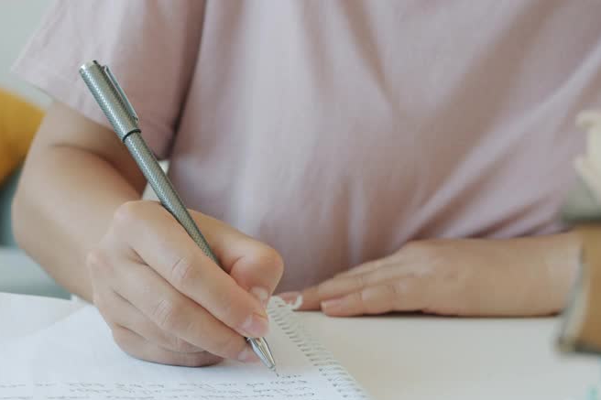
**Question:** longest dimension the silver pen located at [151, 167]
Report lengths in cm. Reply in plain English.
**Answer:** The physical length of the silver pen located at [151, 167] comes to roughly 15.2 cm.

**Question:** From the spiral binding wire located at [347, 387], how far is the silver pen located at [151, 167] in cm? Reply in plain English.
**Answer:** The distance separating the spiral binding wire located at [347, 387] and the silver pen located at [151, 167] is roughly 13.2 cm.

